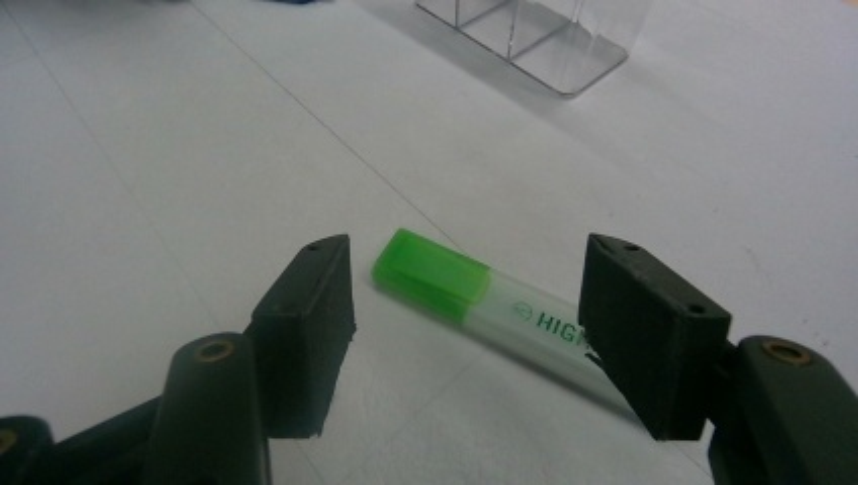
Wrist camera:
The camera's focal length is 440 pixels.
To grasp the green cap at [421, 271], what opening width is needed? Tell me briefly. About 2.3 cm.
Can you estimate how long the green cap at [421, 271] is? Tell me briefly. Around 4.0 cm, longest side.
Give the depth of the green highlighter at [502, 310] relative to the camera. Answer in a sentence. I'd estimate 15.4 cm.
Report the point-to-point distance between the green cap at [421, 271] and the green highlighter at [502, 310]. Tell me briefly. About 3.2 cm apart.
Camera-to-green cap at [421, 271] range? Tell me briefly. Roughly 16.2 cm.
